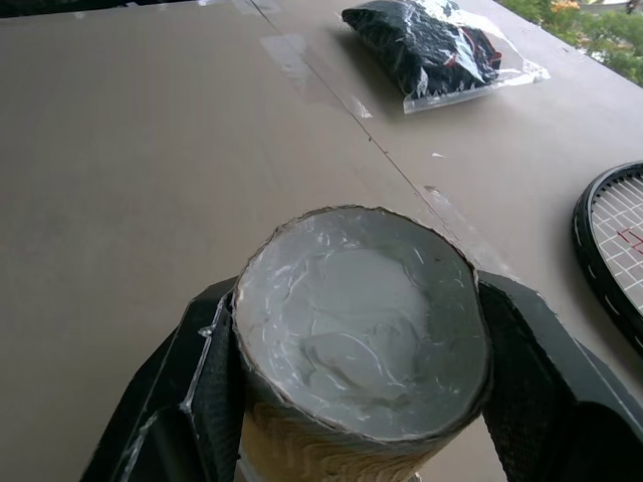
> the depth at point <470, 279>? (in centimetres) Roughly is fine. Leave out the unit.
9
> Determine the distance from point <367, 279> to point <400, 417>. (in centimetres) Roughly is fine. Leave out the unit.
3
> How far off is point <311, 362> from whoever took this picture? (in centimetres) Roughly is fine. Leave out the unit.
8
> How much distance separates the camera from point <287, 420>? (in centimetres) Roughly is fine. Leave out the unit.
7
> What's the depth of point <400, 417> in this frame? (in centimetres) Roughly is fine. Leave out the unit.
7
> How far apart, point to point, are point <42, 266> and point <470, 279>? (in centimetres) Roughly is fine. Leave out the unit.
29
> In this picture, how far from the camera is point <441, 141>? (in centimetres) Roughly is fine. Leave out the unit.
39
